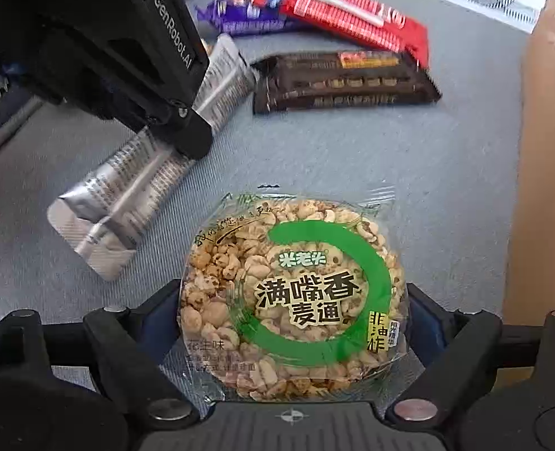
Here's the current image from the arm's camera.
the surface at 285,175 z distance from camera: 21.7 centimetres
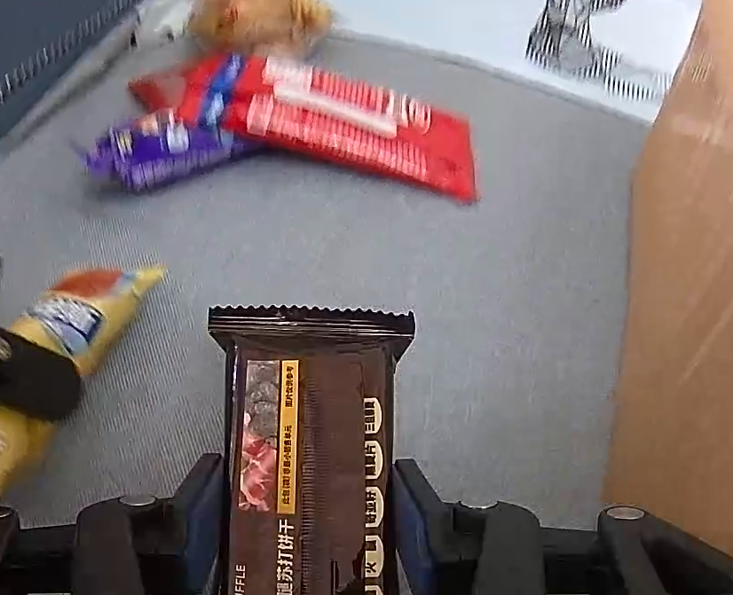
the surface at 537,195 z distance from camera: 31.1 centimetres
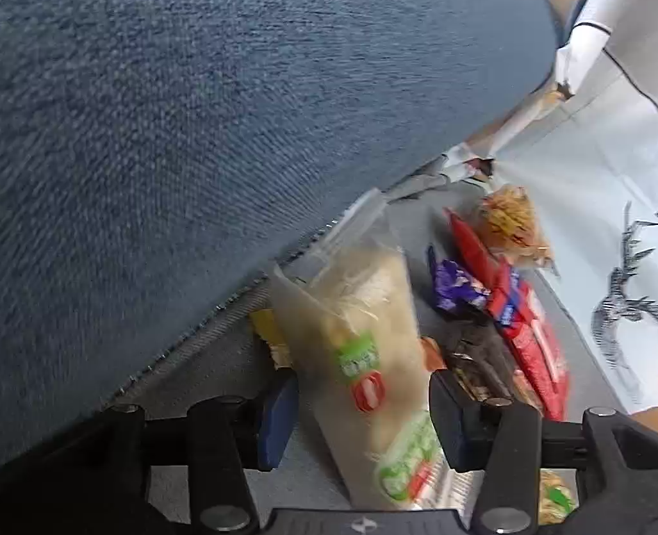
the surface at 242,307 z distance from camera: 19.5 centimetres
